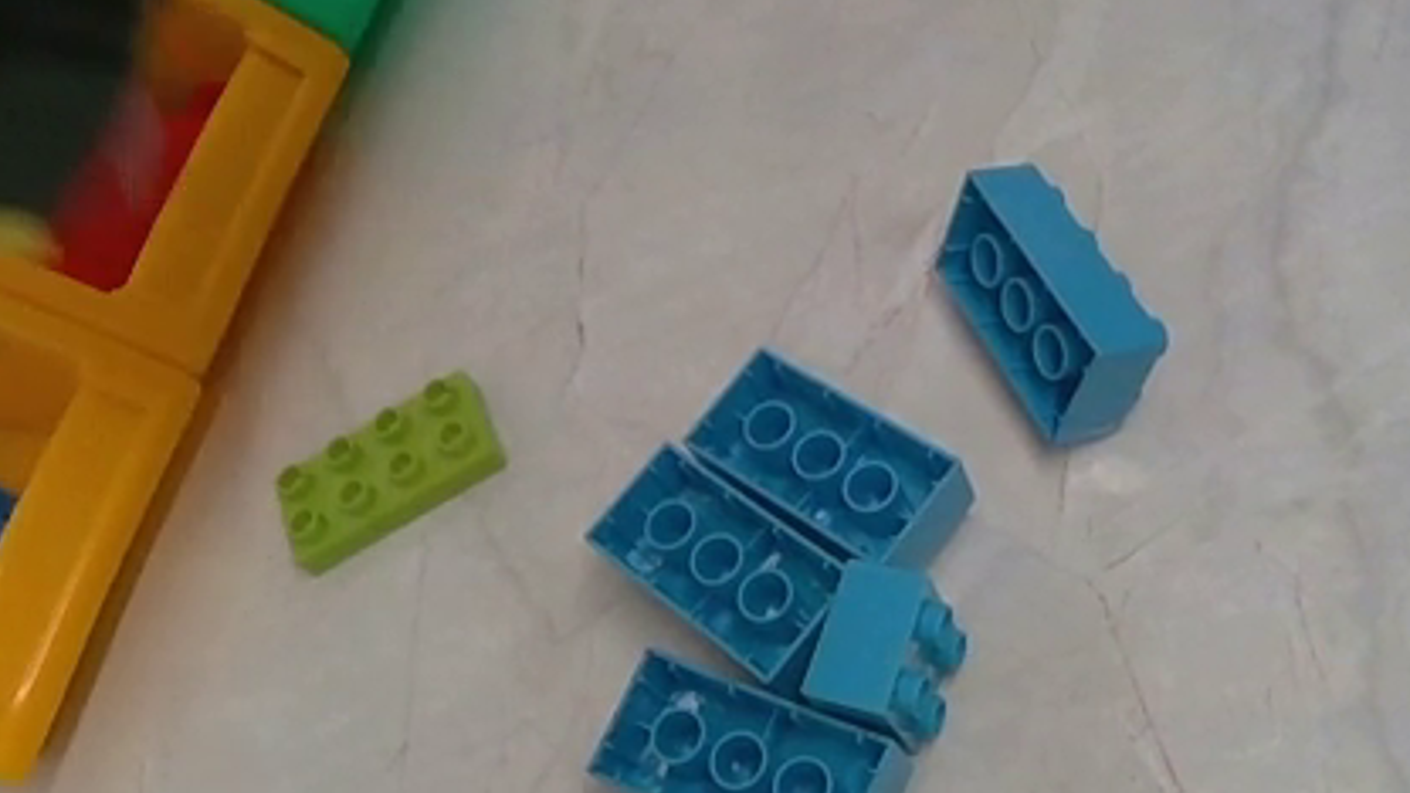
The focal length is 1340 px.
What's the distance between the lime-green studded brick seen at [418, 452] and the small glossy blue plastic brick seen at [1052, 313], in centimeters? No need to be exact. 18 centimeters.
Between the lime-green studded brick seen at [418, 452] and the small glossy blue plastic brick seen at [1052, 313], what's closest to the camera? The small glossy blue plastic brick.
